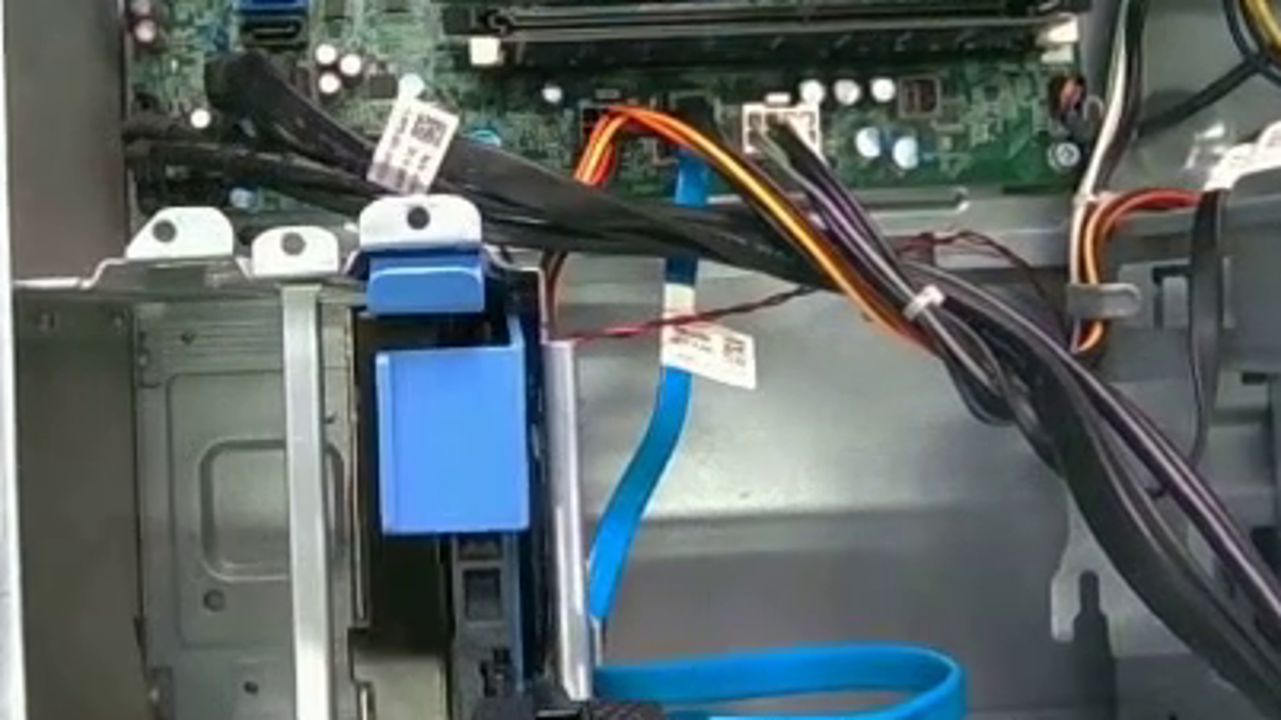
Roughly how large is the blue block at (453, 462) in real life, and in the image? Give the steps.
True span ≈ 2.6 cm
Edges: (449, 348), (456, 533)
Apparent span = √((456 − 449)² + (533 − 348)²) = 185 px
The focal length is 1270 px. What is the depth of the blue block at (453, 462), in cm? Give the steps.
Distance from the camera = focal length × true span ÷ apparent span = 1270 × 2.6 ÷ 185 = 17.8 cm
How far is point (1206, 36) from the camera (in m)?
0.34
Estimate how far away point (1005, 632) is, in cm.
34.1
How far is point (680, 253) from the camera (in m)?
0.27
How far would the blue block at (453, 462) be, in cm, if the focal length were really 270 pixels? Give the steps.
Distance from the camera = focal length × true span ÷ apparent span = 270 × 2.6 ÷ 185 = 3.8 cm
